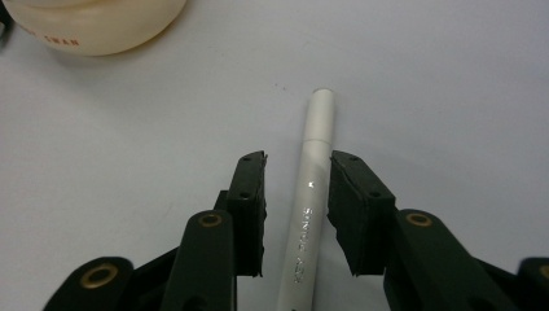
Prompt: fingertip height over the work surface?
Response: 1.7 cm

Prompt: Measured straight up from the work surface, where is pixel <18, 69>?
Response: 0.0 cm

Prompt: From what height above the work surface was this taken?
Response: 12.5 cm

